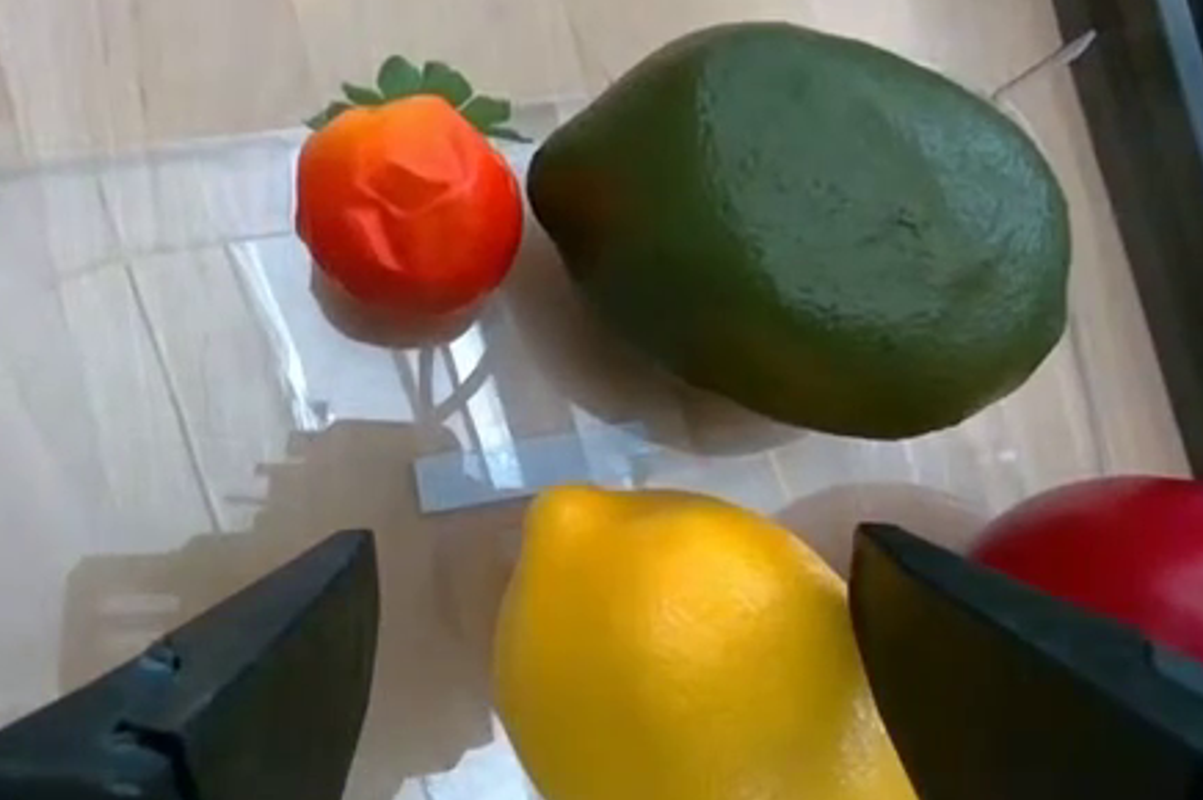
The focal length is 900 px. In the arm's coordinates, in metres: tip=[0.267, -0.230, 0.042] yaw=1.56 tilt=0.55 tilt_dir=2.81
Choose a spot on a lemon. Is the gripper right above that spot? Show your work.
Lemon: at (702, 693)
Spot straight below the gripper: (601, 586)
Gap right in the image ≈ 0.009 m
Gap up in the image ≈ -0.012 m
Image right, in the arm's axes = (cos(yaw), sin(yaw)) = (cos(1.56), sin(1.56)) = (0.011, 1.000)
Image up, in the arm's axes = (-sin(yaw), cos(yaw)) = (-1.000, 0.011)
Move = gap right × image right + gap up × image up = 0.009 × (0.011, 1.000) + (-0.012) × (-1.000, 0.011) = (0.012, 0.009) m
Goal = tip + move = (0.267, -0.230) + (0.012, 0.009) = (0.279, -0.221) m
Distance to move = √(0.012² + 0.009²) = 0.015 m
Lined up (within 0.02 m)? 0.015 < 0.02, so yes
